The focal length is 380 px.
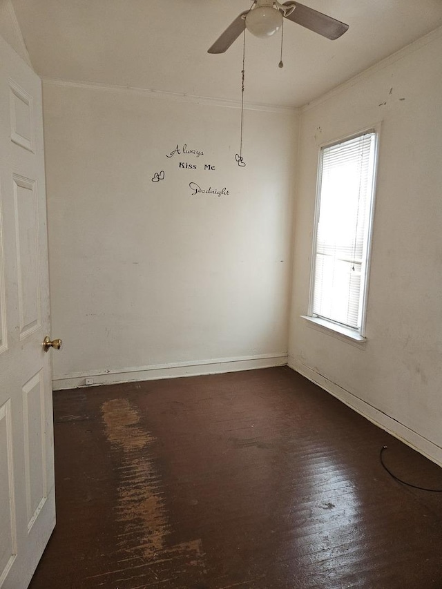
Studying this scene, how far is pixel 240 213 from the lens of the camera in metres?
3.86

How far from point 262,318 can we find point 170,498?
2.31m

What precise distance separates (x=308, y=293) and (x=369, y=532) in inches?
90.7

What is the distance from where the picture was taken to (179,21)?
2.29 meters

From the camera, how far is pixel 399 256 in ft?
8.96

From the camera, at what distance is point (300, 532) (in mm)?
1891

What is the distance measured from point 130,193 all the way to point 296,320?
2.13 meters

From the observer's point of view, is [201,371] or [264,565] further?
[201,371]

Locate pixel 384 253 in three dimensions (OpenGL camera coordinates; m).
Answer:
(1.23, 0.31, -2.86)

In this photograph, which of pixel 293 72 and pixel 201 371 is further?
pixel 201 371

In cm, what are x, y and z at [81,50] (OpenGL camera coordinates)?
(-99, 174, -269)

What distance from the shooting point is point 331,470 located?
2395 millimetres

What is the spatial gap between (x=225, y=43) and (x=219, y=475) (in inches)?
97.9

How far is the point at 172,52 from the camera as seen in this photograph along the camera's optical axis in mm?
2688

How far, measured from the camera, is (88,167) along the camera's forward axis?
3352 millimetres

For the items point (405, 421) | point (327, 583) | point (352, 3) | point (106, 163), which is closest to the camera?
point (327, 583)

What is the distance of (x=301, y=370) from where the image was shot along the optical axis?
4027 mm

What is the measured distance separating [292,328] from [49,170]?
2828 mm

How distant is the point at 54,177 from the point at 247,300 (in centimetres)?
217

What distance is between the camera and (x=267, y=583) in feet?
5.29

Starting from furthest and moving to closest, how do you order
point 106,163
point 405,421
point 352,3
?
point 106,163
point 405,421
point 352,3

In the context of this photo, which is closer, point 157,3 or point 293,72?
point 157,3

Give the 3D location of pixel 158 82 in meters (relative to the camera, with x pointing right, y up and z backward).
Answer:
(-0.54, 1.82, -3.26)
